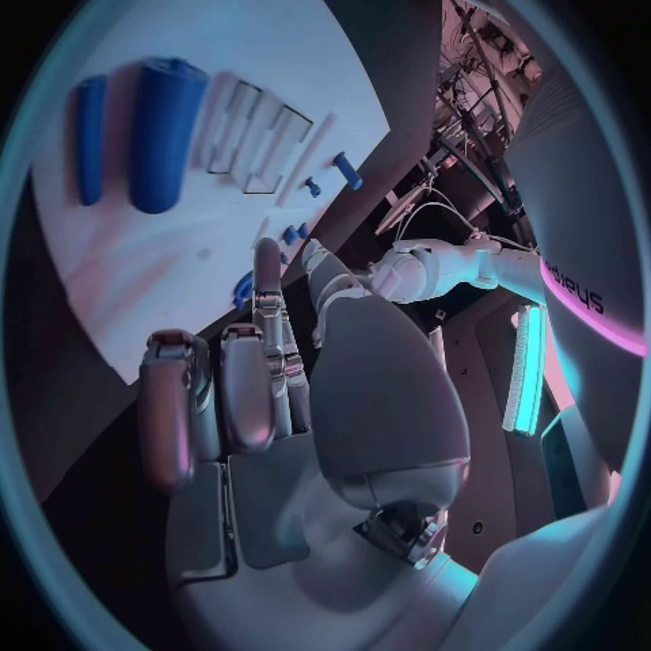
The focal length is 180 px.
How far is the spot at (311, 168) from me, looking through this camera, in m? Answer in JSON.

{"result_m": 0.184}

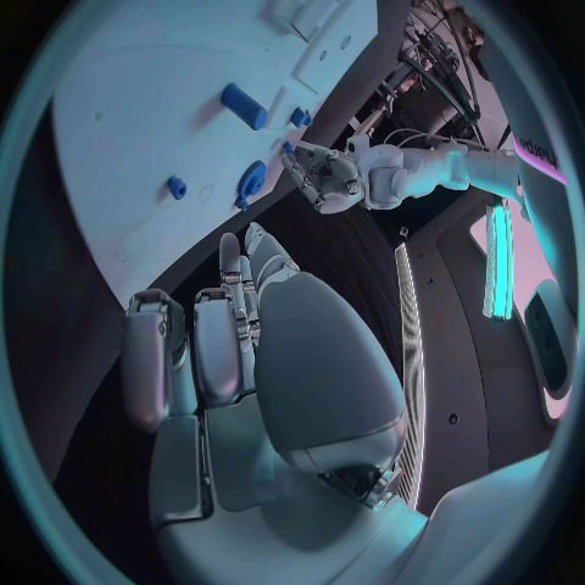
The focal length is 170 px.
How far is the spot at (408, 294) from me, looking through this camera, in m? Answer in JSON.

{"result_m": 1.916}

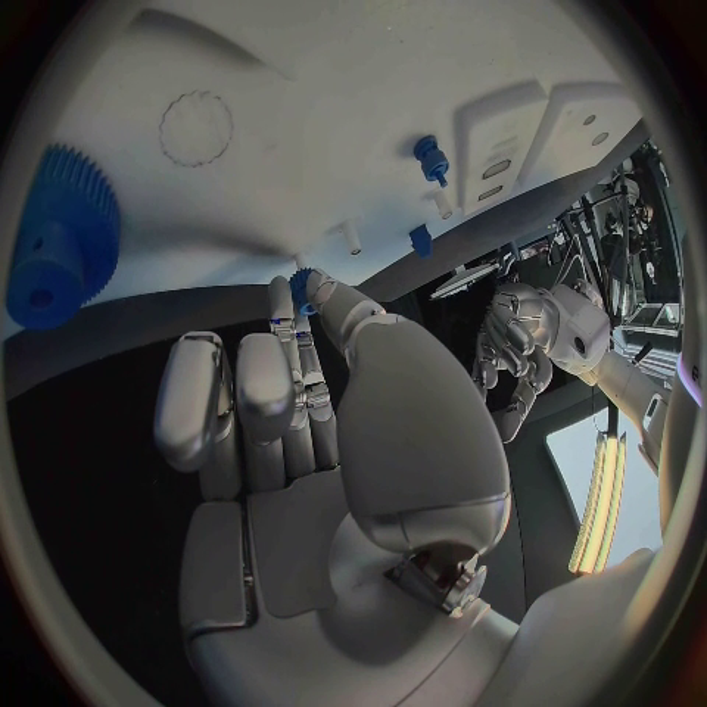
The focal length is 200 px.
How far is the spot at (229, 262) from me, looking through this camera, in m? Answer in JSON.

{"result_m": 0.110}

